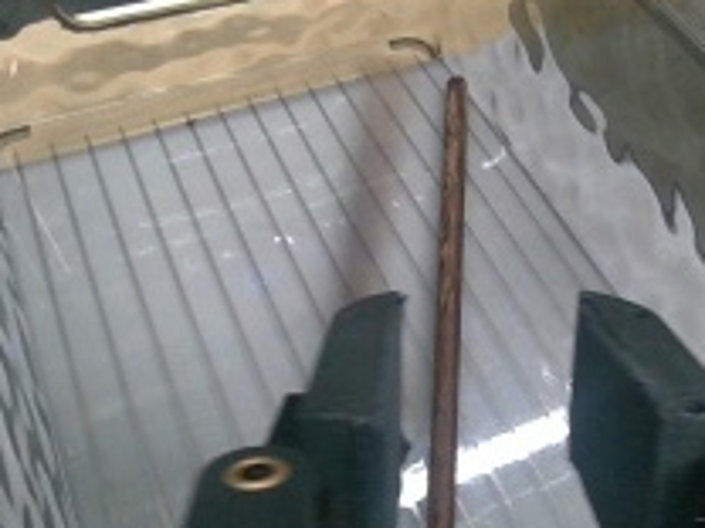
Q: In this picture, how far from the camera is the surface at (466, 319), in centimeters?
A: Relative to the camera, the surface at (466, 319) sits at a depth of 19.9 centimeters.
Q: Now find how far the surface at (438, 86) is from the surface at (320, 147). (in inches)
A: The distance separating the surface at (320, 147) and the surface at (438, 86) is roughly 1.9 inches.
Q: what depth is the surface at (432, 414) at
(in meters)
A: Measured from the camera, the surface at (432, 414) is 0.181 meters away.
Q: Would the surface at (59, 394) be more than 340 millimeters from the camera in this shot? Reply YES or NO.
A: NO
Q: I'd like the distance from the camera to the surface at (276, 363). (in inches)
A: The surface at (276, 363) is at a depth of 7.5 inches.
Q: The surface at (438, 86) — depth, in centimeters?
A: The surface at (438, 86) has a depth from the camera of 25.3 centimeters.
